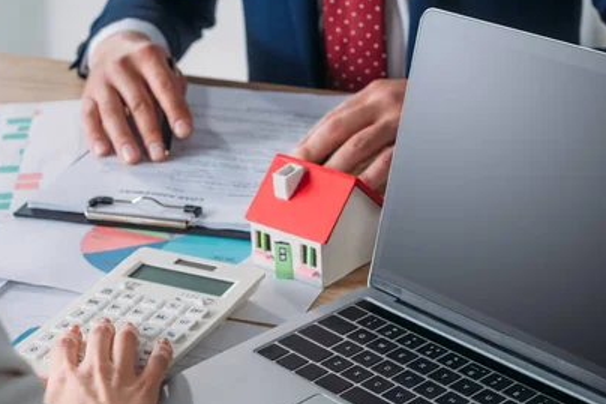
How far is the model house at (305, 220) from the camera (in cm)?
98.6
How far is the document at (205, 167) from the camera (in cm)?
120.3
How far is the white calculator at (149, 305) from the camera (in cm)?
90.6
